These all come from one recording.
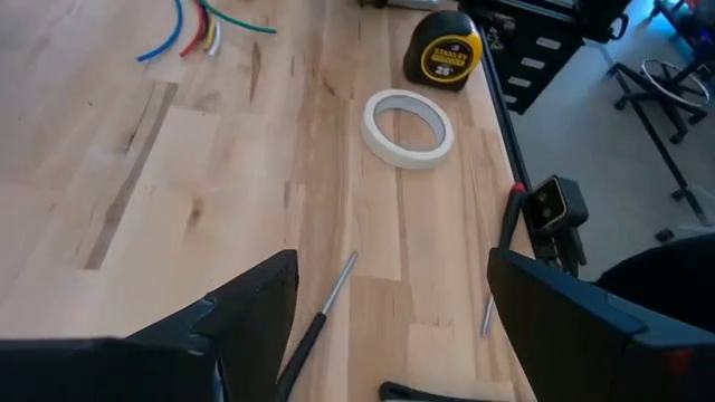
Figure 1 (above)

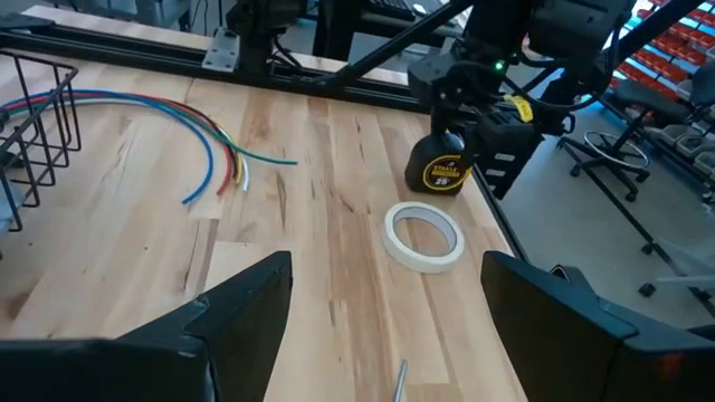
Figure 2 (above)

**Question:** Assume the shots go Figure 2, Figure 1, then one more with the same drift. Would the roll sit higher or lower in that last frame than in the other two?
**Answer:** higher

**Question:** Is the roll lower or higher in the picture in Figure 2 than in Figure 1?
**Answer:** lower

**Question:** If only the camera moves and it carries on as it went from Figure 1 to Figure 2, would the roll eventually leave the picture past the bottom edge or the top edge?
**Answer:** the bottom edge

